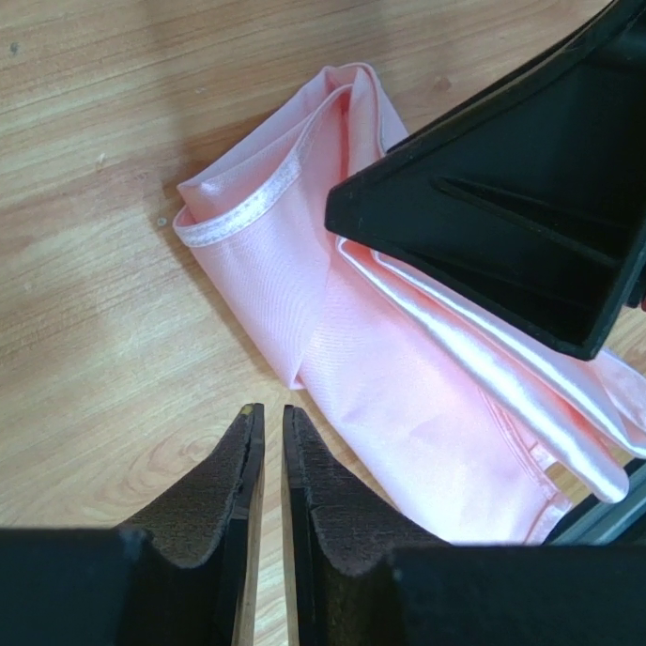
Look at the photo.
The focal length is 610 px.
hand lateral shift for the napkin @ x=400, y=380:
Right by 0.053 m
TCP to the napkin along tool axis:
0.076 m
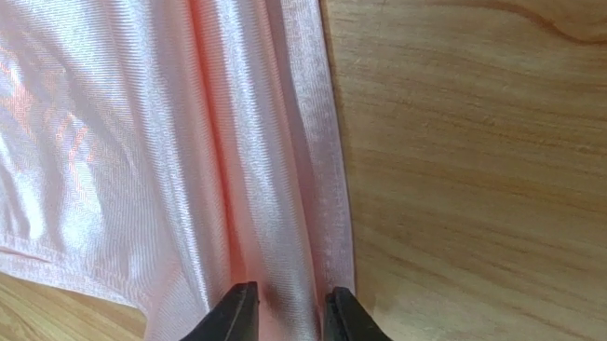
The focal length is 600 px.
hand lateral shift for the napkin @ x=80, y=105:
Left by 0.067 m
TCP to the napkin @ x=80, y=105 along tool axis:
0.071 m
